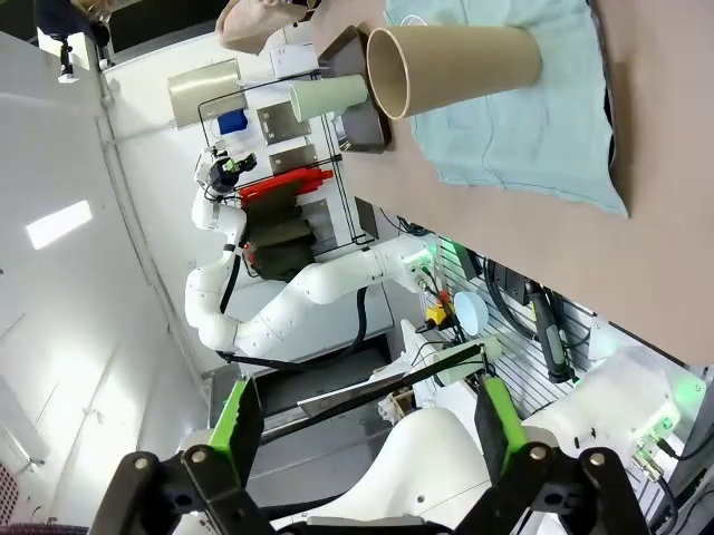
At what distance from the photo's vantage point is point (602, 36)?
0.828 ft

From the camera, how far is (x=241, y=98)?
365.1cm

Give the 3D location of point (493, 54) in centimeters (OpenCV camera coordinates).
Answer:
(12.1, -20.1, 30.8)

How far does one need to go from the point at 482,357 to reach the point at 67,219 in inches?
118.04

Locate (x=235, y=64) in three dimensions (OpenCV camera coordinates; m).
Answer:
(-1.235, -2.165, 3.553)

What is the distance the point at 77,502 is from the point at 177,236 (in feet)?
9.21

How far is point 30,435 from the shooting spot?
1.53 m

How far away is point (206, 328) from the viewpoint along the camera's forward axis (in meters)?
1.21

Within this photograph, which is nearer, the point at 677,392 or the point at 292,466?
the point at 677,392

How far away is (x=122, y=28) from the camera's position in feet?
9.91

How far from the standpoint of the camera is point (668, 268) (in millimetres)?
279

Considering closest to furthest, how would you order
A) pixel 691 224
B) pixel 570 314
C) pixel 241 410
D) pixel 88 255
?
pixel 241 410 → pixel 691 224 → pixel 570 314 → pixel 88 255

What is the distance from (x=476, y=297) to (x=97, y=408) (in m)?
2.59

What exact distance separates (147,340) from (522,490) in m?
3.82

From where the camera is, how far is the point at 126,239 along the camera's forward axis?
3.40m

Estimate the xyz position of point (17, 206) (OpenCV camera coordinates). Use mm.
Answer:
(-2165, -455, 1875)

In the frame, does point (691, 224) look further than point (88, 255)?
No

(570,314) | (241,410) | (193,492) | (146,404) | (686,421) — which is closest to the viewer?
(193,492)

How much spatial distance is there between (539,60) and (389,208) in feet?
2.19

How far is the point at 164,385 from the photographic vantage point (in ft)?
11.08

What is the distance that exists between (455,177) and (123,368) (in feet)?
10.13

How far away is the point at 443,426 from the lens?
18.75 inches

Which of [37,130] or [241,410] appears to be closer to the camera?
[241,410]
